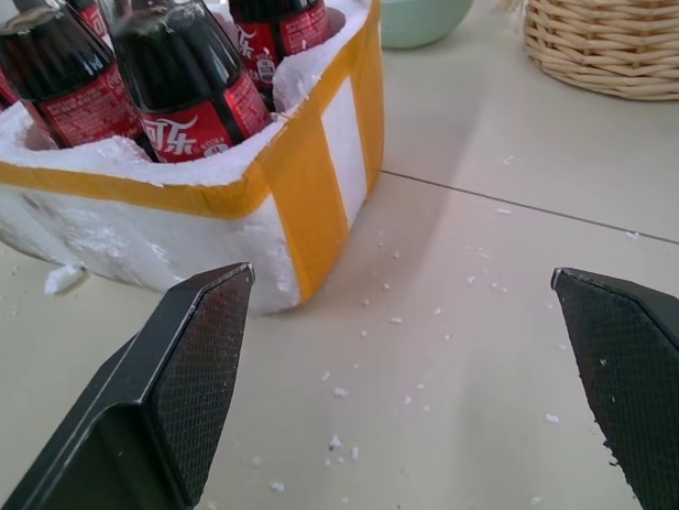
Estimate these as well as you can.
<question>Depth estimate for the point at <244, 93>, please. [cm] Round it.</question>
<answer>It's about 17 cm away.</answer>
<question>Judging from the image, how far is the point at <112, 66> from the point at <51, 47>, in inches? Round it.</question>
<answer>~1 in</answer>
